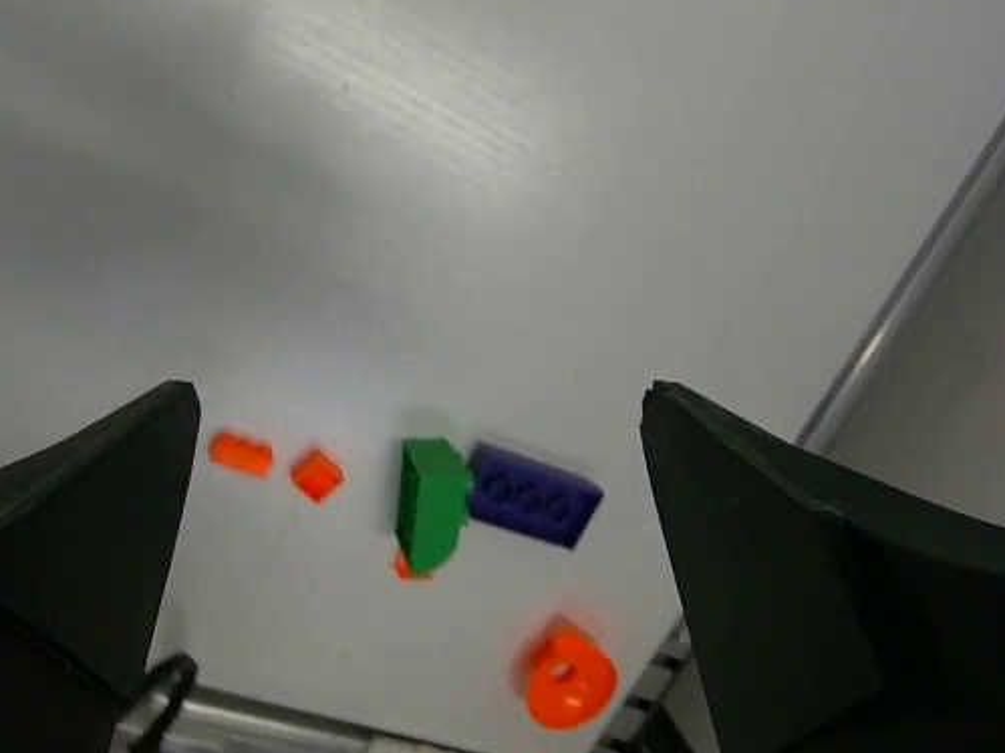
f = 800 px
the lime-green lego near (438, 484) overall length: 53 millimetres.
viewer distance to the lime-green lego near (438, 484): 314 millimetres.
